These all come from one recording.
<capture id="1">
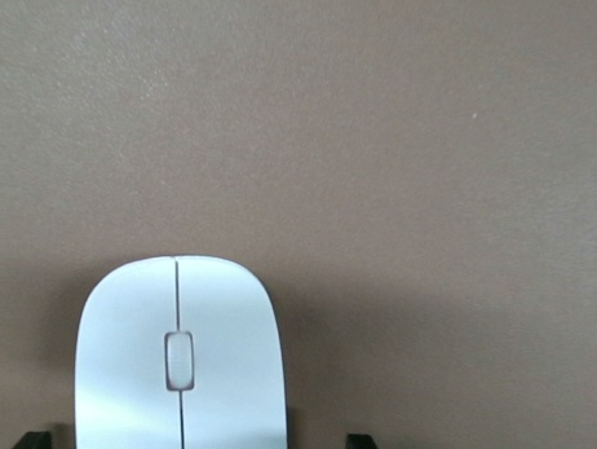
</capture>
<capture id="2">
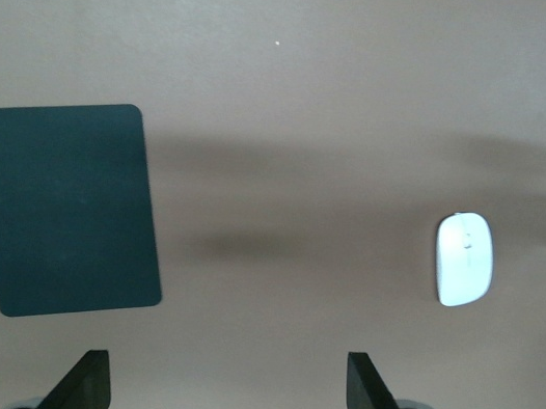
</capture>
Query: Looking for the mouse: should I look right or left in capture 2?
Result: right
